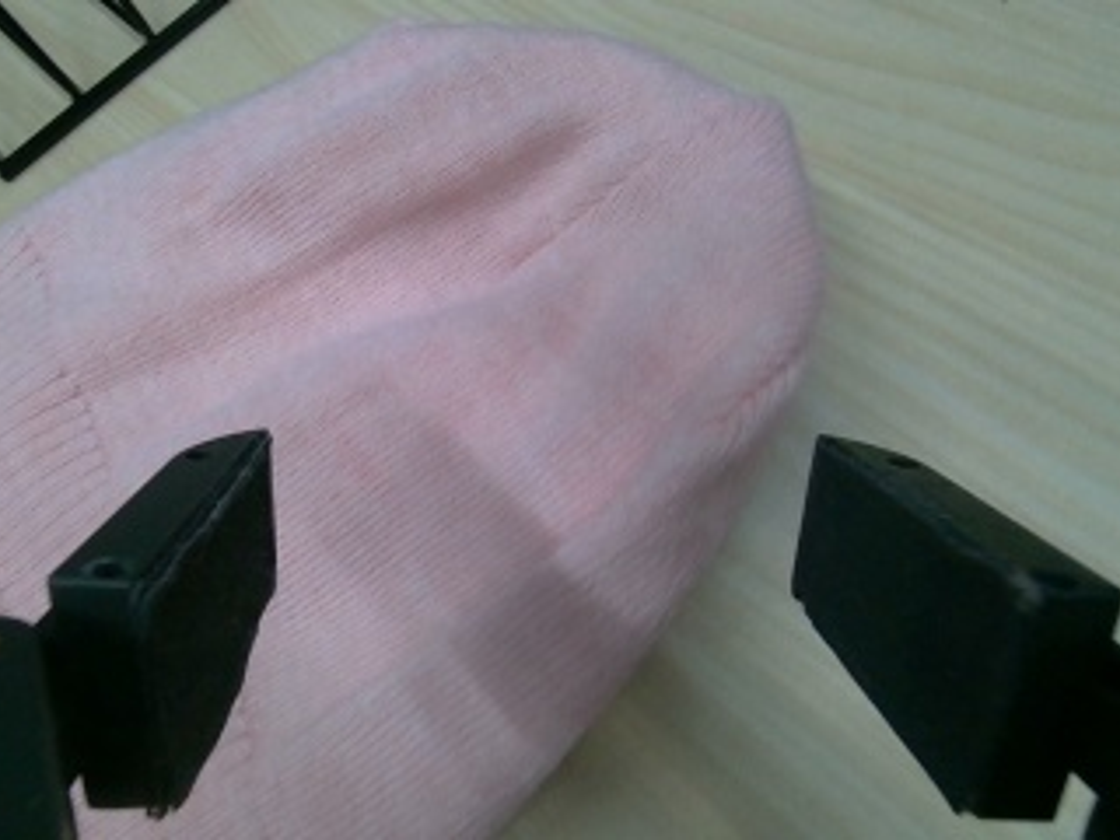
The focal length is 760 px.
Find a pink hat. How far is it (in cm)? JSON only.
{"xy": [365, 351], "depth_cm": 16.6}
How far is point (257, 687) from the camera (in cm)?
15.0
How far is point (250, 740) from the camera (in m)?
0.148
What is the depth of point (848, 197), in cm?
18.3
